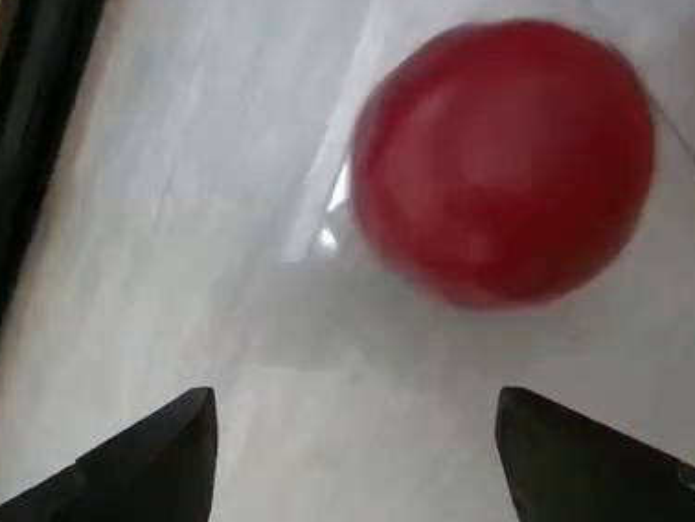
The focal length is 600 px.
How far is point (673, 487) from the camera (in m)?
0.07
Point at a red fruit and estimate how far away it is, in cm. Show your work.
Position in the image: (502, 162)
Endpoints: (351, 179), (655, 148)
Apparent span = sqrt((655 - 351)^2 + (179 - 148)^2) = 306 px
Physical span: about 6.5 cm
Depth = focal length * physical span / apparent span = 600 * 6.5 / 306 = 12.7 cm
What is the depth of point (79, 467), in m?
0.07
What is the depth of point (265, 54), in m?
0.18
